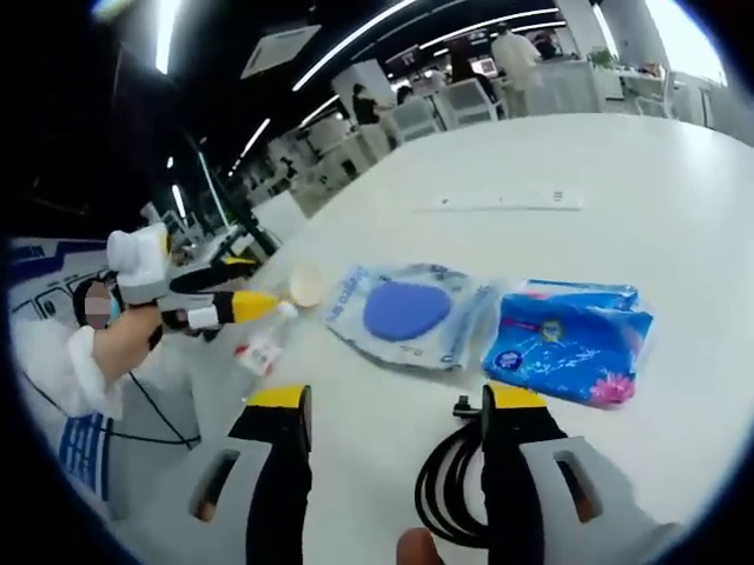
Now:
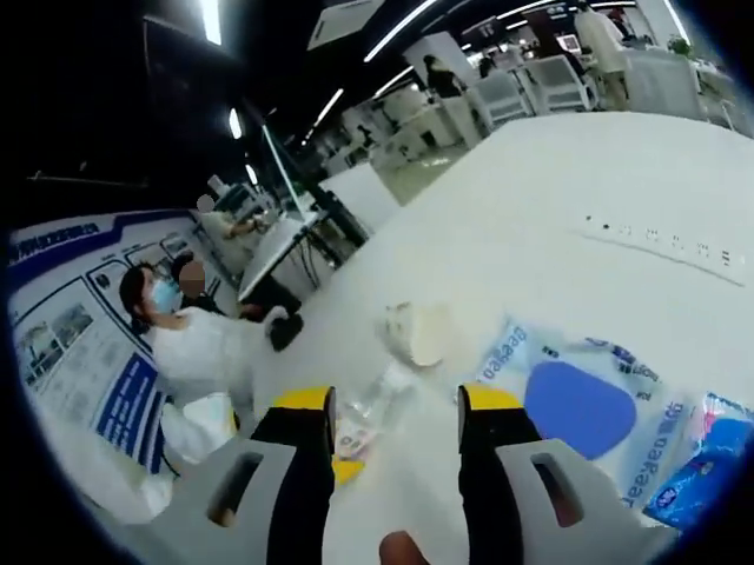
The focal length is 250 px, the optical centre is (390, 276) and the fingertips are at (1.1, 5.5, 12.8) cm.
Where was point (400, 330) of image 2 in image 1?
[287, 283]
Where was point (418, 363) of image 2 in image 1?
[302, 304]
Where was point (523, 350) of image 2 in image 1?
[366, 281]
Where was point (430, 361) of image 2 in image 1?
[311, 303]
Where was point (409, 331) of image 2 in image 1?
[290, 280]
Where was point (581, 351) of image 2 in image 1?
[407, 273]
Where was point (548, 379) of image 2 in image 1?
[382, 294]
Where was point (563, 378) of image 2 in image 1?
[392, 290]
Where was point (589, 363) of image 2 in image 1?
[413, 279]
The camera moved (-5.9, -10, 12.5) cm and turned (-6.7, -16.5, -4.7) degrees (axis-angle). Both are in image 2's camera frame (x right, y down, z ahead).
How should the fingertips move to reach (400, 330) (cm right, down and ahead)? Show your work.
In image 1: (287, 283)
Lens distortion: small
Corrected for the turn = (287, 283) rotated by (6.7, 16.5, 4.7) degrees = (365, 249)
Disparity in y = 249 − 330 = -81 px
Pixels from centre = 249 − 276 = -27 px
Depth = (focal length × move down − pixels from centre × move ahead) / disparity = (250 × (-10) − (-27) × 12.5) / (-81) = (-2500 − (-337.5)) / (-81) = -2162.5 / (-81) = 26.7 cm
Right of the camera ≈ 1.2 cm
Down from the camera ≈ 5.9 cm
From the fingertips = (right, down, depth) − fingertips = (1.2, 5.9, 26.7) − (1.1, 5.5, 12.8) = (0.1, 0.4, 13.9) cm
Between the fingers? no
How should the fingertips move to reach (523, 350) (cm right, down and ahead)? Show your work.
In image 1: (366, 281)
Lens distortion: too large to triangulate
Depth by eye ≈ 20.3 cm
Right of the camera ≈ 12.5 cm
Down from the camera ≈ 7.0 cm
From the fingertips = (right, down, depth) − fingertips = (12.5, 7.0, 20.3) − (1.1, 5.5, 12.8) = (11.4, 1.5, 7.5) cm
Between the fingers? no
